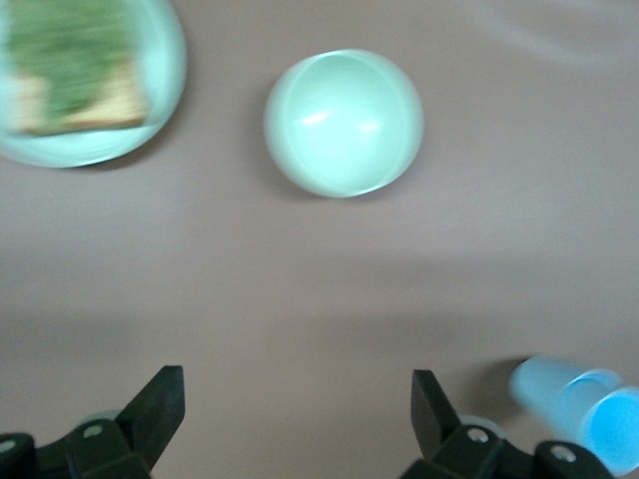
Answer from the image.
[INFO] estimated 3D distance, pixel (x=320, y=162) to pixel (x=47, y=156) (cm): 26.1
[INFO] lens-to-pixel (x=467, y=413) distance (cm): 44.7
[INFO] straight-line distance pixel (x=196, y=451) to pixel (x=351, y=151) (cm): 35.8
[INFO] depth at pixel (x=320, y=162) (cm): 39.9
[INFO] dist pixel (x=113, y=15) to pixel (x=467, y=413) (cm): 55.2
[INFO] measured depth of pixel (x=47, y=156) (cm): 36.3
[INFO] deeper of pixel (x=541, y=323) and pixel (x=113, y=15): pixel (x=541, y=323)
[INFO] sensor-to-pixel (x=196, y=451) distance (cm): 40.7
